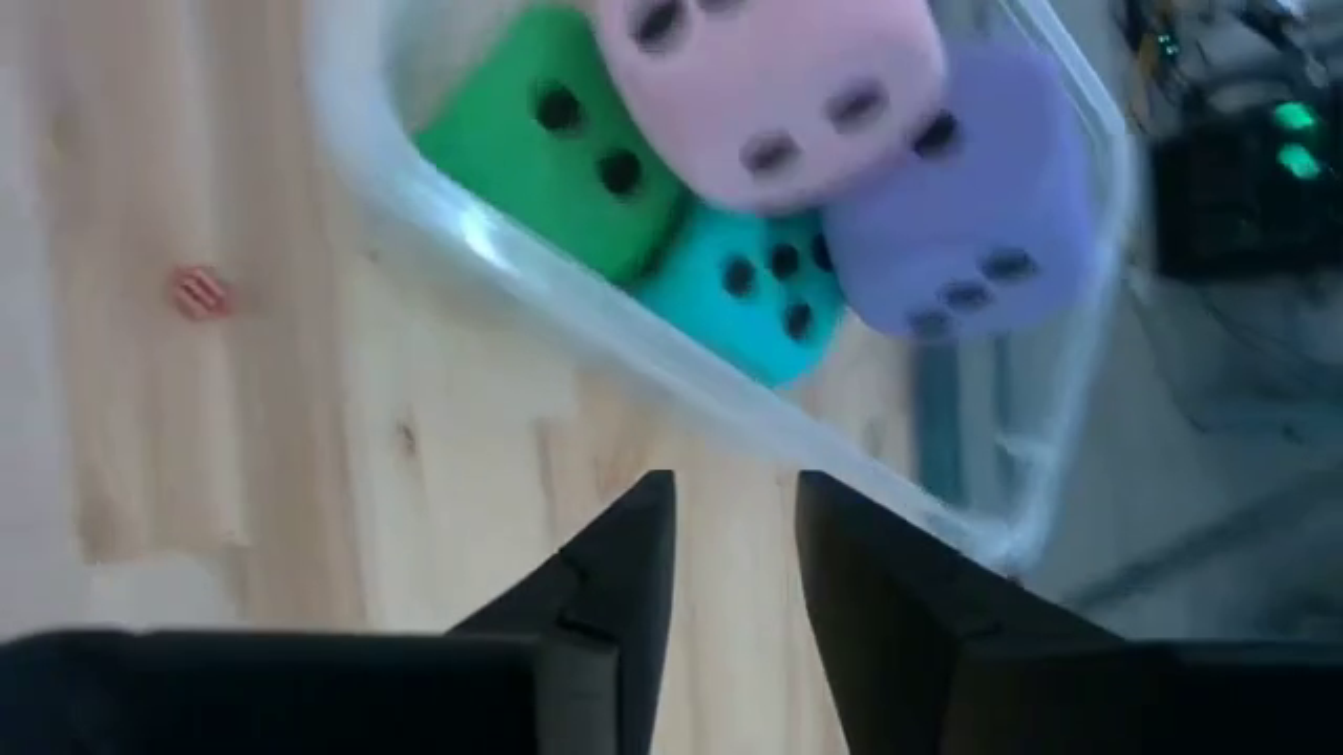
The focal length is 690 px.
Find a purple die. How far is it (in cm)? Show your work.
Location: (957, 231)
Endpoints: (826, 206), (1088, 176)
Span in the image = √((1088 - 826)² + (206 - 176)²) = 264 px
True span ≈ 8.0 cm
Distance = focal length · true span / span in the image = 690 · 8.0 / 264 = 20.9 cm
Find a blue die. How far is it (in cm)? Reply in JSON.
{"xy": [743, 286], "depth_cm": 25.6}
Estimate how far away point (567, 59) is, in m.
0.212
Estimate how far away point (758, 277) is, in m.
0.254
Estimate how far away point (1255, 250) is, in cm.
222.3
